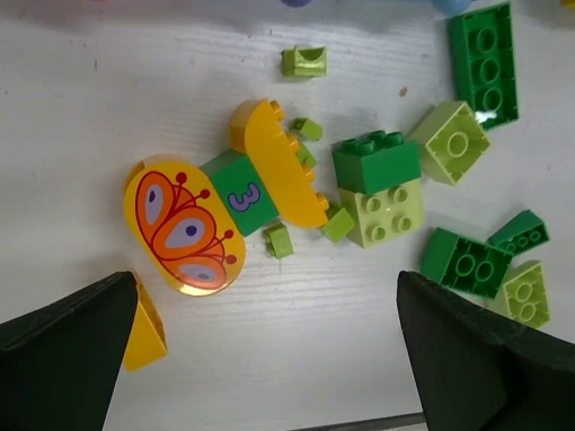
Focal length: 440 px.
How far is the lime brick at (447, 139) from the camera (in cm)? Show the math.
Physical span ≈ 3.5 cm
Endpoints: (425, 119), (474, 163)
Span in the image = √((474 - 425)² + (163 - 119)²) = 66 px
Distance = focal length · physical span / span in the image = 440 · 3.5 / 66 = 23.3 cm
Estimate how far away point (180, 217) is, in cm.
18.5
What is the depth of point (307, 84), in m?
0.219
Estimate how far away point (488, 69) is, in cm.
24.3
